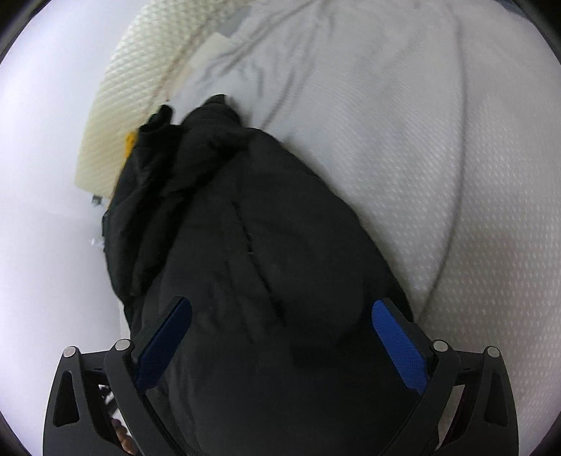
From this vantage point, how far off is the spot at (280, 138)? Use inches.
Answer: The spot at (280, 138) sits about 9.9 in away.
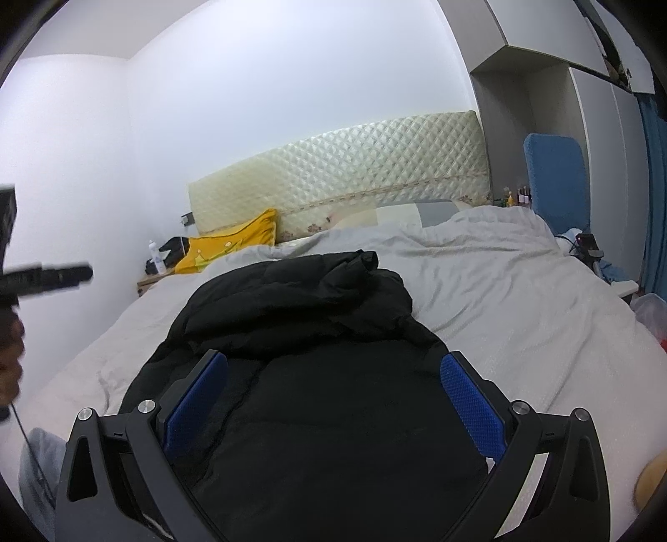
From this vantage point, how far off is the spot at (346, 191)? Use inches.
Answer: The spot at (346, 191) sits about 47.7 in away.
